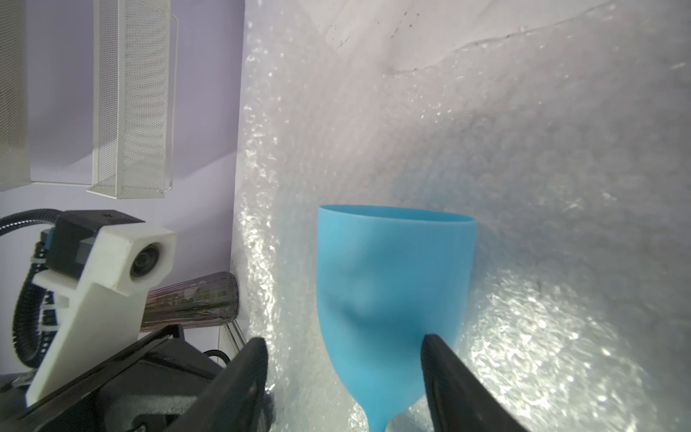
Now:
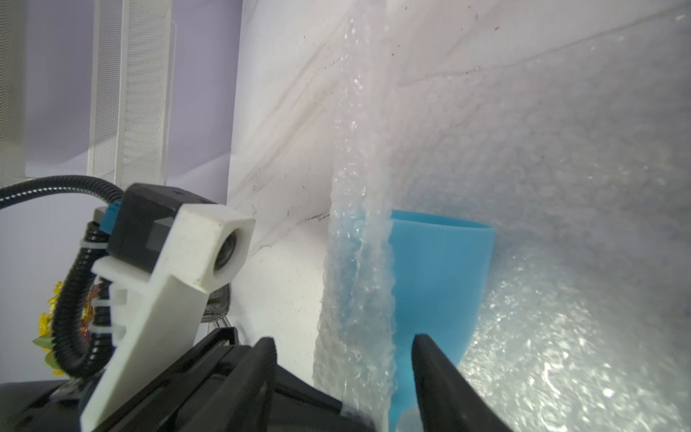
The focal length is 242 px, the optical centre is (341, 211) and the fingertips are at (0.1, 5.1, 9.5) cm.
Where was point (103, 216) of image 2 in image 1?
[47, 237]
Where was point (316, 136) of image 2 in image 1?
[321, 128]
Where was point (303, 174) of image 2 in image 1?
[307, 170]
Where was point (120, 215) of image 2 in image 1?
[54, 237]
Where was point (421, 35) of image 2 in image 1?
out of view
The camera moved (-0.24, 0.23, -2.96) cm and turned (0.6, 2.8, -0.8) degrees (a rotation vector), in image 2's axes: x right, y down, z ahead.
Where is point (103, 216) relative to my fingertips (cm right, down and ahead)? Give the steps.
Same point in image 1: (47, 237)
Lens distortion: small
Without the rotation = (47, 237) rotated by (-0.6, -2.8, 0.8) degrees = (15, 237)
Shift in x = 15 − 103 = -88 px
Pixels from centre = 15 − 341 = -326 px
Depth = (focal length × move right − pixels from centre × move ahead) ÷ shift = (242 × (-0.24) − (-326) × (-2.96)) ÷ (-88) = (-58.08 − 964.96) ÷ (-88) = -1023.04 ÷ (-88) = 11.6 cm
Right of the camera = (x − centre x) × depth ÷ focal length = (103 − 341) × 11.6 ÷ 242 = -11.4 cm
Down from the camera = (y − centre y) × depth ÷ focal length = (216 − 211) × 11.6 ÷ 242 = 0.2 cm
From the fingertips = (right, down, depth) − fingertips = (-11.4, 0.2, 11.6) − (0.1, 5.1, 9.5) = (-11.5, -4.9, 2.1) cm
Between the fingers? no
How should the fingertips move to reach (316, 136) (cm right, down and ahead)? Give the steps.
Same point in image 1: (321, 128)
Lens distortion: small
Without the rotation = (321, 128) rotated by (-0.6, -2.8, 0.8) degrees = (310, 130)
Shift in x = 310 − 316 = -6 px, too small to triangulate
Depth ≈ 29.8 cm
Right of the camera ≈ -3.0 cm
Down from the camera ≈ -8.6 cm
From the fingertips = (right, down, depth) − fingertips = (-3.0, -8.6, 29.8) − (0.1, 5.1, 9.5) = (-3.1, -13.7, 20.3) cm
Between the fingers? no
